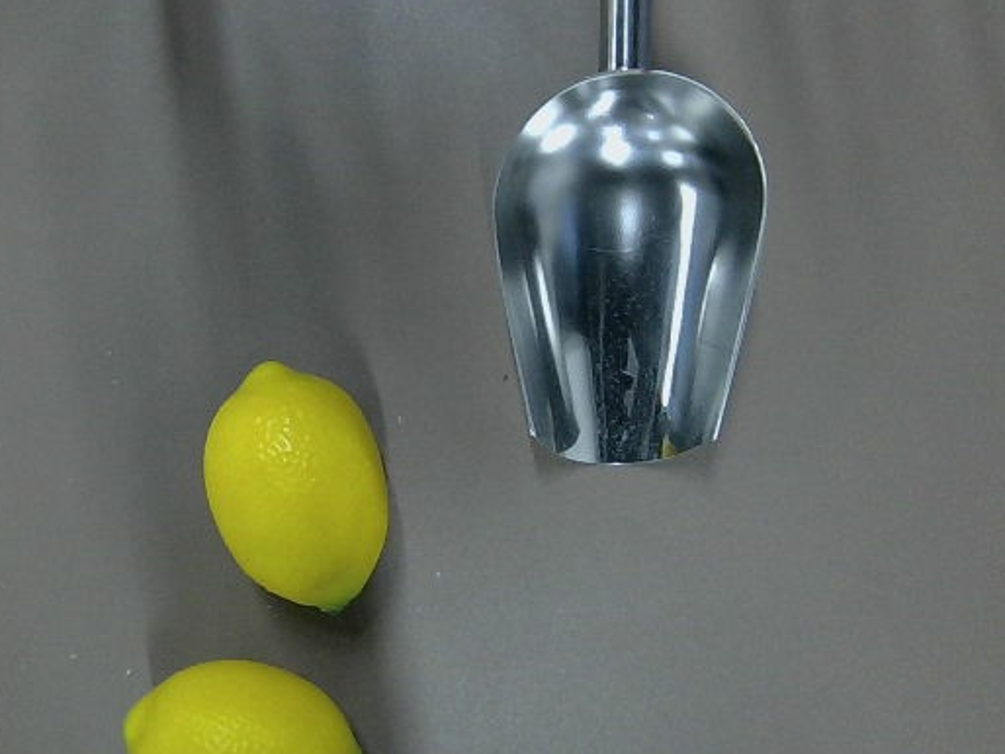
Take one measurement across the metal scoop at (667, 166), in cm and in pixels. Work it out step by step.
True span: about 9.1 cm
Edges: (503, 166), (761, 166)
Apparent span = 761 - 503 = 258 px
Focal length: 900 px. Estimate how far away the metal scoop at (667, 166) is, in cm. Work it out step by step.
Distance = focal length * true span / apparent span = 900 * 9.1 / 258 = 31.7 cm
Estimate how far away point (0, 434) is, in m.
0.381
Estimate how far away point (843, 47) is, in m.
0.357
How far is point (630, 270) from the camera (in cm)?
33.3
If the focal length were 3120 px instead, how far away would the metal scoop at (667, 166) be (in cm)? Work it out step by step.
Distance = focal length * true span / apparent span = 3120 * 9.1 / 258 = 110.0 cm
